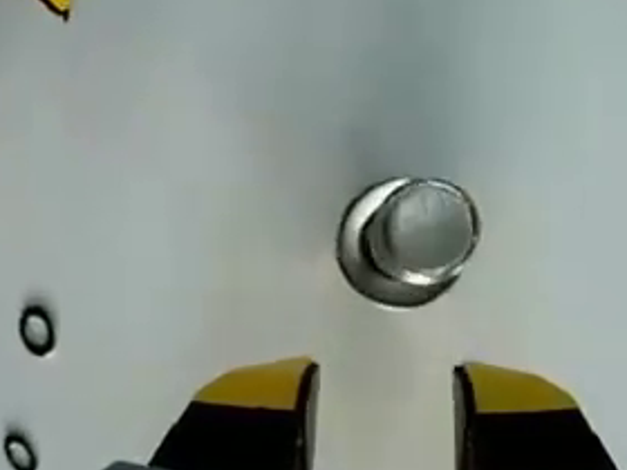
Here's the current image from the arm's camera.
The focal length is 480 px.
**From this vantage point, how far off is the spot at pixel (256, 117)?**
15.1 centimeters

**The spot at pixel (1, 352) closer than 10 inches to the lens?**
yep

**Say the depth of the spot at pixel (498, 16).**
14.6 centimeters

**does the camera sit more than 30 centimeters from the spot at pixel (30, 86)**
nope

